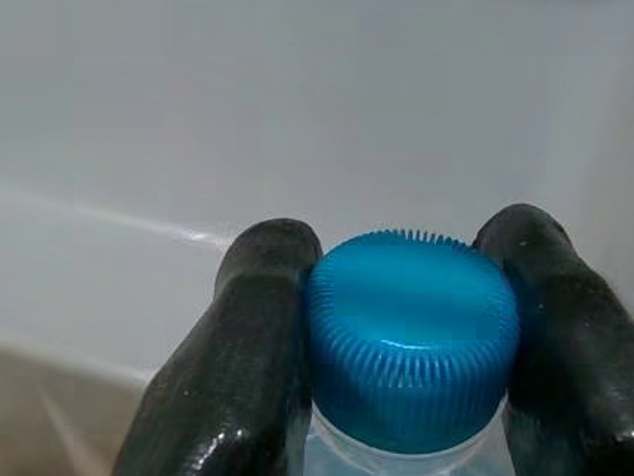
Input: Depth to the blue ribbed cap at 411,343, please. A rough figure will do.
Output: The camera is 7cm from the blue ribbed cap at 411,343.
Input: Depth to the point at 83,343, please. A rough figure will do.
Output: The camera is 20cm from the point at 83,343.
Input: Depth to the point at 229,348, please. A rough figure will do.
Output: The camera is 6cm from the point at 229,348.
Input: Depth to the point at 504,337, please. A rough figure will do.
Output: The camera is 7cm from the point at 504,337.
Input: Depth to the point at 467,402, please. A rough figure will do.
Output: The camera is 7cm from the point at 467,402.
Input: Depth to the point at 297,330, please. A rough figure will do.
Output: The camera is 7cm from the point at 297,330.
